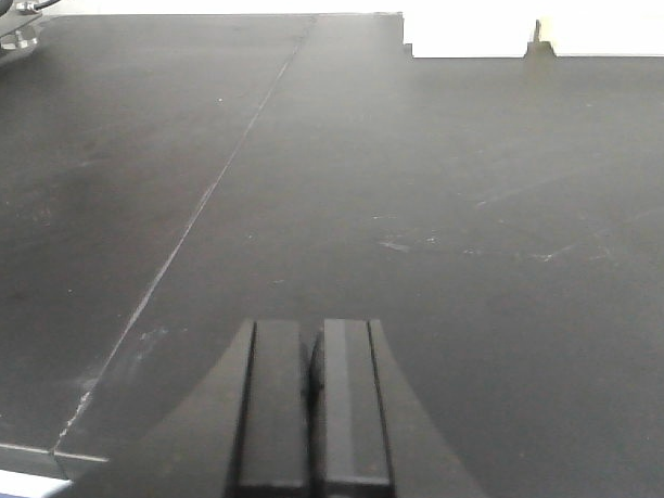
### what is distance of the spot at pixel column 187, row 283 to the camera
[millimetres]
334 millimetres

### what is distance of the spot at pixel column 141, row 216 to the camera
[millimetres]
396 millimetres

### what is distance of the spot at pixel column 194, row 337 to the camera
[millimetres]
297 millimetres

### what is distance of the spot at pixel column 208, row 368 to the camera
[millimetres]
280 millimetres

### what is distance of the spot at pixel column 225, row 400 to the camera
[millimetres]
85 millimetres

### what is distance of the spot at pixel column 590, row 375 to the camera
[millimetres]
266 millimetres

### Does the spot at pixel column 602, row 465 fall at a range of less than 300 millimetres from the camera? True or false?
true

